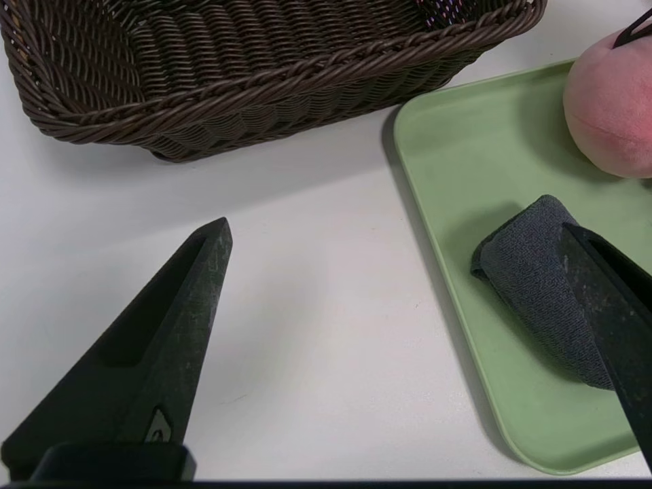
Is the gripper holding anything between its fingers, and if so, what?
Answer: Nothing, its jaws are open
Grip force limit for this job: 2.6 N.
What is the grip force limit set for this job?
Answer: 2.6 N
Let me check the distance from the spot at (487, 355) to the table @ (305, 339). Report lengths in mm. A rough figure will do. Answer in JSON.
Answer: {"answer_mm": 117}
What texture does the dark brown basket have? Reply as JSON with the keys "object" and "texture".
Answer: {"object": "basket", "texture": "woven"}
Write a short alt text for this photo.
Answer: Gripper above a white surface with a basket and green tray
